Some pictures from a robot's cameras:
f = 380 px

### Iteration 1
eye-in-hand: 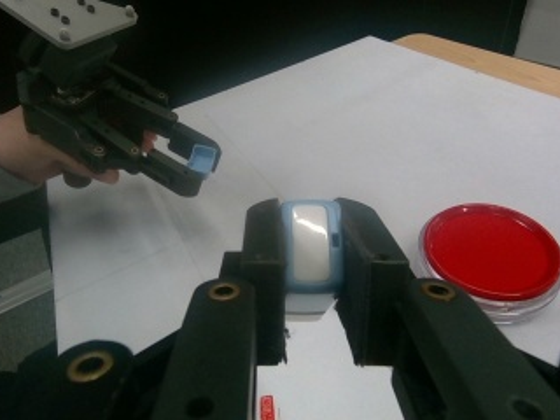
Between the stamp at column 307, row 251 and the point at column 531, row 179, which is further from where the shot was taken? the point at column 531, row 179
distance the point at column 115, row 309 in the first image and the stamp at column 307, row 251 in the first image 23.2 centimeters
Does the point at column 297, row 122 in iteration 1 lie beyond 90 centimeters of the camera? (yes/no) no

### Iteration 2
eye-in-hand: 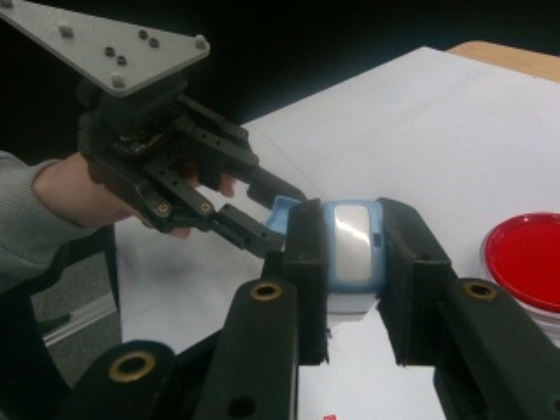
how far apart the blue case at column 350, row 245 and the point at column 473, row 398 3.9 centimeters
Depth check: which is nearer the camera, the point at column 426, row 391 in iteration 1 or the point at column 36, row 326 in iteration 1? the point at column 426, row 391 in iteration 1
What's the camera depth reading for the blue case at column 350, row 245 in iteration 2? 8.8 centimeters
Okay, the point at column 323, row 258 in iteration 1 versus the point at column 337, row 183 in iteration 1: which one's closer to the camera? the point at column 323, row 258 in iteration 1
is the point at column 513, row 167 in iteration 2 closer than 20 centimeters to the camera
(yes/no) no
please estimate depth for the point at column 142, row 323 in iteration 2 30.4 centimeters
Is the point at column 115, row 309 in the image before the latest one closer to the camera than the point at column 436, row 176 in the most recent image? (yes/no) yes
